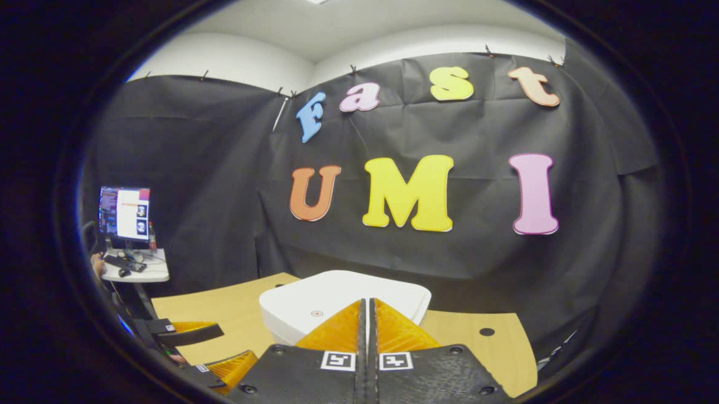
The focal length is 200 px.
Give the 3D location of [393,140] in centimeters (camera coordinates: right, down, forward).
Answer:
(13.2, -27.9, 73.6)

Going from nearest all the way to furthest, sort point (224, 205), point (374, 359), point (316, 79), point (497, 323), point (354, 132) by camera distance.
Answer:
point (374, 359)
point (497, 323)
point (354, 132)
point (224, 205)
point (316, 79)

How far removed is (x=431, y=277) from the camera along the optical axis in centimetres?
59.7

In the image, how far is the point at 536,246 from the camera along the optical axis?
409 mm

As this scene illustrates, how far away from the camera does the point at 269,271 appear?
1.042 metres

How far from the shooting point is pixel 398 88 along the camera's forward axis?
2.508ft

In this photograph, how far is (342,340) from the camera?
7.8 centimetres

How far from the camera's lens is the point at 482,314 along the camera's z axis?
0.503 metres

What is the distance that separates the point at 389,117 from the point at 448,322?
37.19 inches

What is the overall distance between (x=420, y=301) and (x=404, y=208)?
479 millimetres

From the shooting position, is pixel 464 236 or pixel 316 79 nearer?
pixel 464 236

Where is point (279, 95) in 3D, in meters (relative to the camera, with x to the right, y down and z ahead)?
(-0.634, -0.955, 1.223)

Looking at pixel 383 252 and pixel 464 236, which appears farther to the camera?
pixel 383 252

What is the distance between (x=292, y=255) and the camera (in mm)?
952

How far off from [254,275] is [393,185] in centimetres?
104.3

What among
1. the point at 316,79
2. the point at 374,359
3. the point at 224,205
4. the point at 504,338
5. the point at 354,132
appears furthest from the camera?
the point at 316,79

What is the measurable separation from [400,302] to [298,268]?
83.1 centimetres

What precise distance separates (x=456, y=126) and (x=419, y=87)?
0.301 metres

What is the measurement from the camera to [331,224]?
2.782 ft

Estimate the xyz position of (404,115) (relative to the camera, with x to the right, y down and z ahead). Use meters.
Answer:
(0.181, -0.416, 0.728)

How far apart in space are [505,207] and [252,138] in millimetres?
1434

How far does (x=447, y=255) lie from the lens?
582 millimetres

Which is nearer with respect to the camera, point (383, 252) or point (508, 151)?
point (508, 151)
